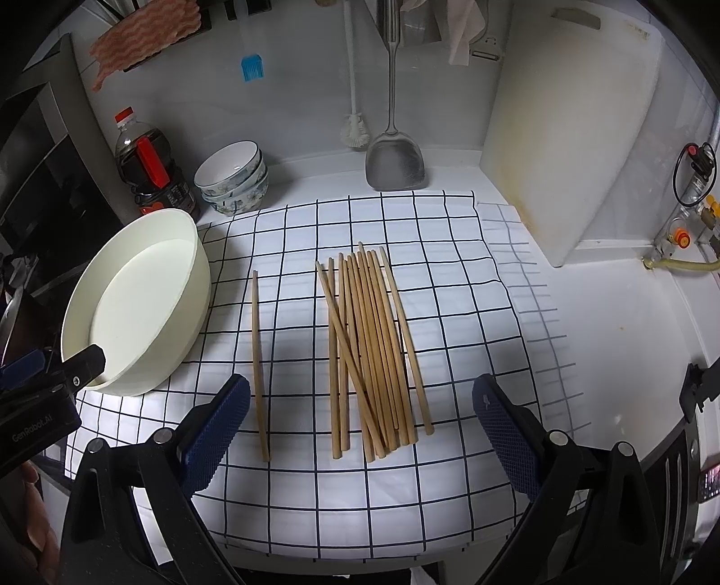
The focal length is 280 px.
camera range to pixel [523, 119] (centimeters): 30
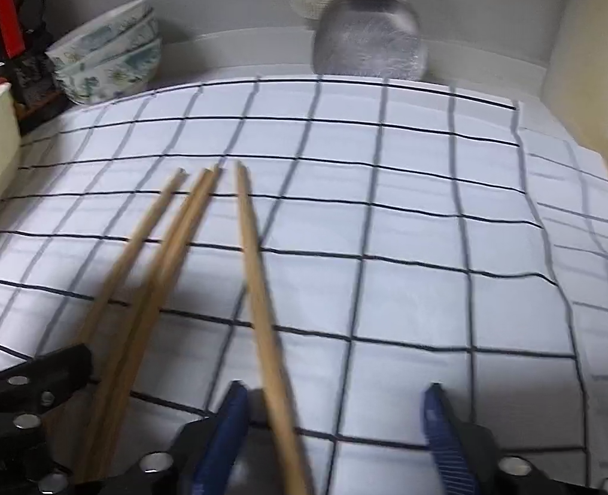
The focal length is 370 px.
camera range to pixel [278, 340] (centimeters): 14
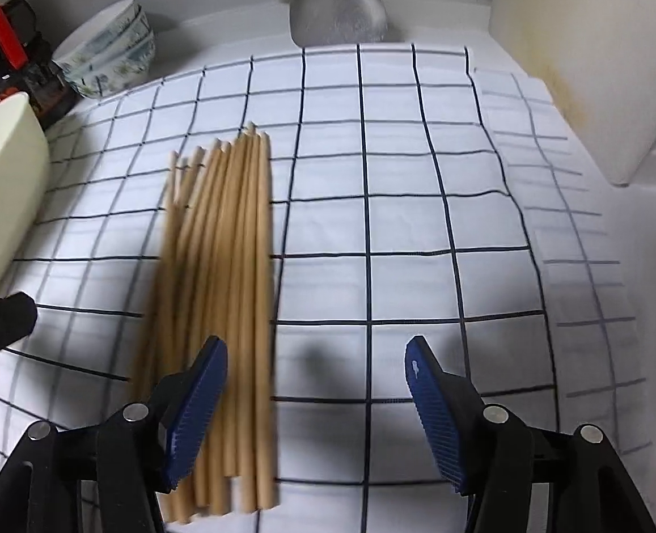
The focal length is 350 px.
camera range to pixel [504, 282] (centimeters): 17
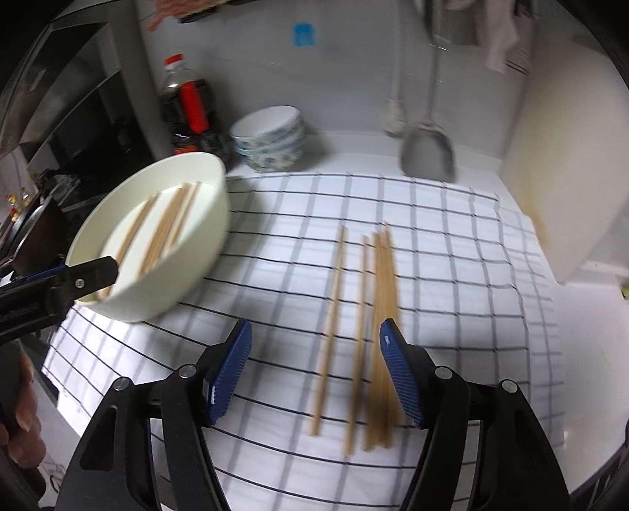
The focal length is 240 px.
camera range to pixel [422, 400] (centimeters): 6
